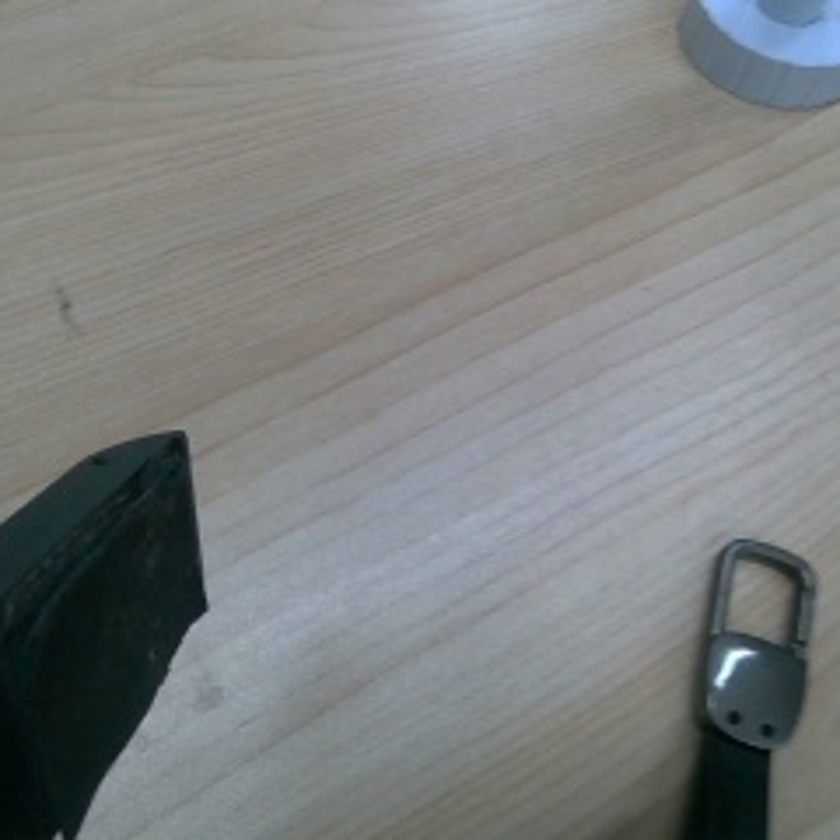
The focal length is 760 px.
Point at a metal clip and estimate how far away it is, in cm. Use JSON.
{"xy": [761, 670], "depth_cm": 15.5}
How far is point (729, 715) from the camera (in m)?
0.15
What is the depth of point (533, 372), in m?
0.19
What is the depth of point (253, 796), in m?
0.15
